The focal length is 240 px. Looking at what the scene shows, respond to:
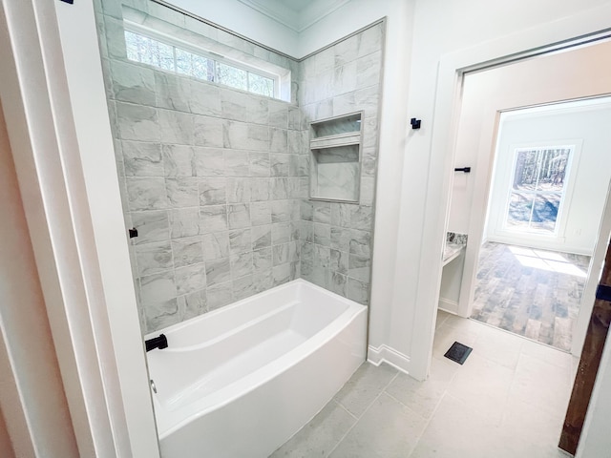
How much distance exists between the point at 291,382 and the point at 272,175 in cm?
155

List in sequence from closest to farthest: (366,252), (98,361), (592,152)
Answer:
(98,361)
(366,252)
(592,152)

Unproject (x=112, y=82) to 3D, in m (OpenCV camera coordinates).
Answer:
(-1.06, -0.80, 1.32)

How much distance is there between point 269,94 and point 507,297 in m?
3.63

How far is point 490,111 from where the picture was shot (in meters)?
2.31

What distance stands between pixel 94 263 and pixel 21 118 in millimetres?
207

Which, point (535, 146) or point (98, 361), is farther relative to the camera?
point (535, 146)

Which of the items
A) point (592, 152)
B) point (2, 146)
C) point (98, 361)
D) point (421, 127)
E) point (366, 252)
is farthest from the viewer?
point (592, 152)

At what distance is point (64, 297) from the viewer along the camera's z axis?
1.10ft

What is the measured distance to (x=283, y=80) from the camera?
221 centimetres

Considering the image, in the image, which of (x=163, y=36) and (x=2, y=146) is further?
(x=163, y=36)

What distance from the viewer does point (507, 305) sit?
2832 millimetres

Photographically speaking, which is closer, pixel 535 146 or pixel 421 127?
pixel 421 127

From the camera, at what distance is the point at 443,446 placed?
1.38 meters

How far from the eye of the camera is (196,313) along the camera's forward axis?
72.7 inches

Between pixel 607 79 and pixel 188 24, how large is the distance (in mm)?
3245

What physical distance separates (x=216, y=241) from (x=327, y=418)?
1.43m

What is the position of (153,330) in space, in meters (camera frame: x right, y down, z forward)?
(-1.05, 0.70, 1.66)

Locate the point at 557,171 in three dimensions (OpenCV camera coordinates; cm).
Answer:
(504, -116, 483)

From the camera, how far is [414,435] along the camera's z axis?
1440mm

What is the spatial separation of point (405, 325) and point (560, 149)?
5.56m

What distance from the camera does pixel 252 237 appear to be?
82.1 inches

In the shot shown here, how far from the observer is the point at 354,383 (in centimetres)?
182
